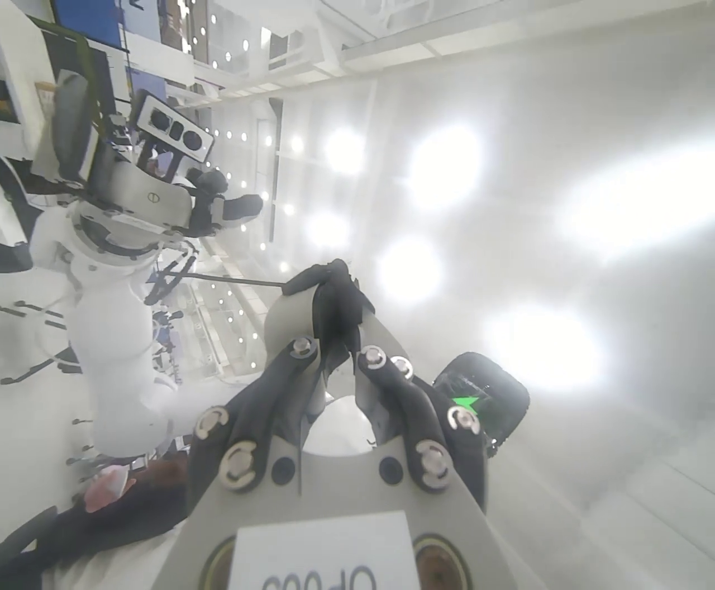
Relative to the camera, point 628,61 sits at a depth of 2.74 meters.
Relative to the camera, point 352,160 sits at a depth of 5.27 meters.
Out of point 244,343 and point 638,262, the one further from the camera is point 244,343.
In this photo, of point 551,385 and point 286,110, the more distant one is point 286,110.
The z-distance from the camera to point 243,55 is 6.08 meters.
